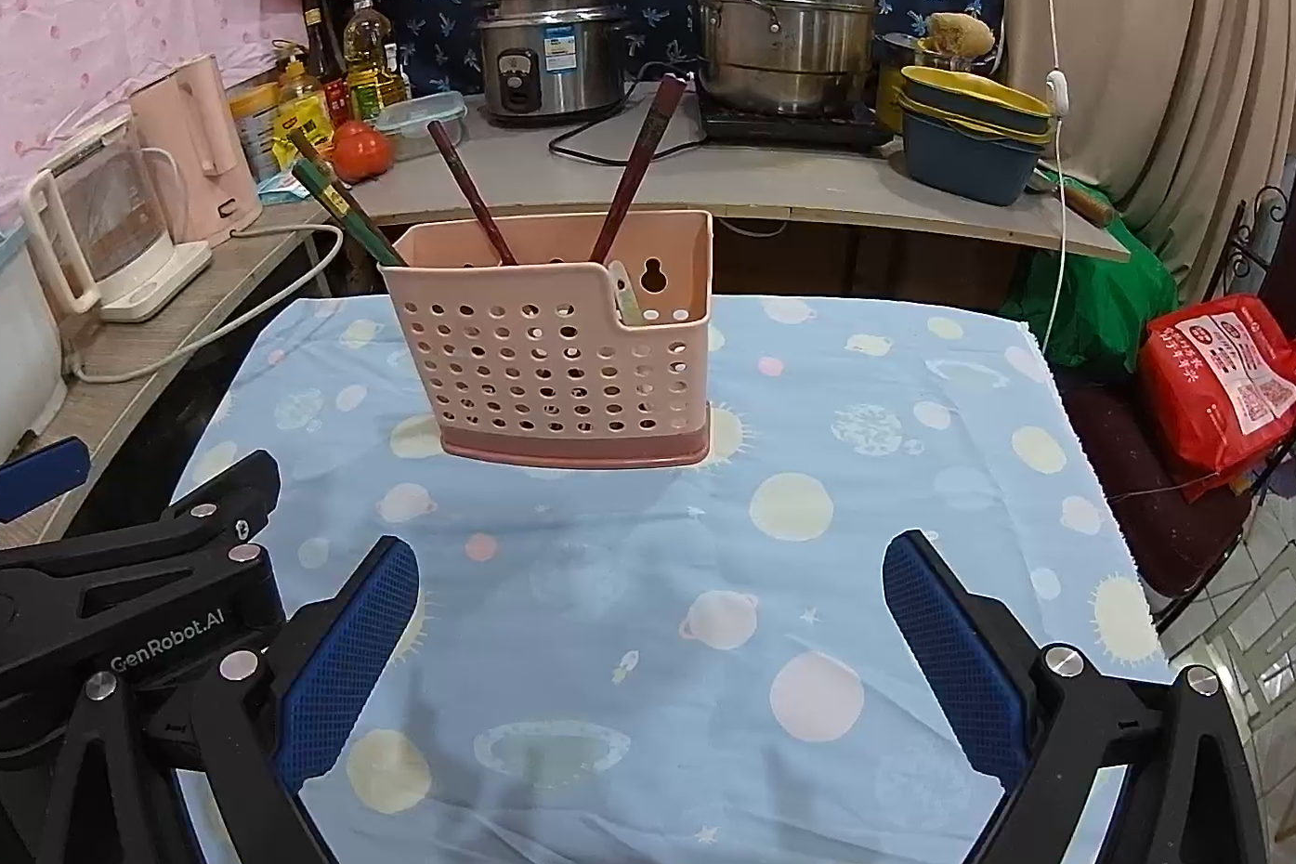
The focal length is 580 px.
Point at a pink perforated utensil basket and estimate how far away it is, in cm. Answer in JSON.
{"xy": [531, 367], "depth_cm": 32.2}
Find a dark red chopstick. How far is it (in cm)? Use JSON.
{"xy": [671, 90], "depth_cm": 26.6}
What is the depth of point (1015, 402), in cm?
39.3
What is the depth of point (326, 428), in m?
0.403
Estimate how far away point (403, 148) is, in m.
0.775
